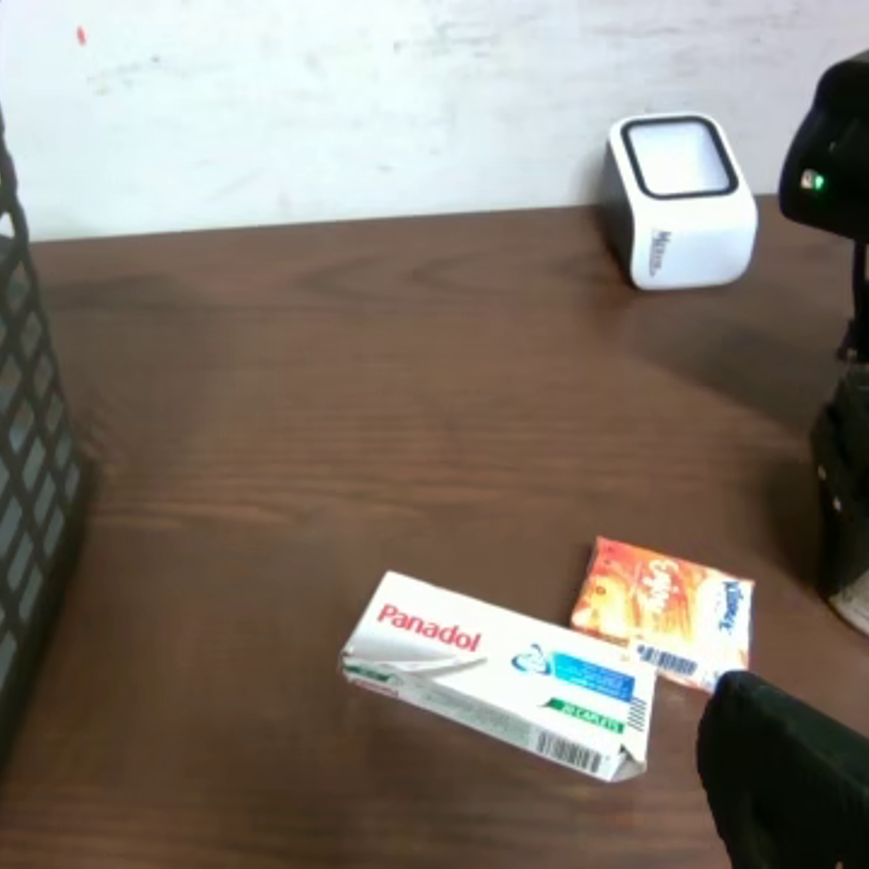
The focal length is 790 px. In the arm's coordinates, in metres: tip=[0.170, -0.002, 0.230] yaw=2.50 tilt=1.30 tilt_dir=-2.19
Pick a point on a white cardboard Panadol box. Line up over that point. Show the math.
White cardboard Panadol box: pixel (525, 679)
Going straight down, the gripper lands: below the picture
Error right in the picture ≈ 0.066 m
Error up in the picture ≈ 0.130 m
Picture right, in the arm's axes = (cos(yaw), sin(yaw)) = (cos(2.50), sin(2.50)) = (-0.801, 0.598)
Picture up, in the arm's axes = (-sin(yaw), cos(yaw)) = (-0.598, -0.801)
Move = error right × picture right + error up × picture up = 0.066 × (-0.801, 0.598) + 0.130 × (-0.598, -0.801) = (-0.131, -0.065) m
New position = tip + move = (0.170, -0.002) + (-0.131, -0.065) = (0.039, -0.067) m
Distance to move = √((-0.131)² + (-0.065)²) = 0.146 m
Lined up already (within 0.02 m)? 0.146 ≥ 0.02, so no
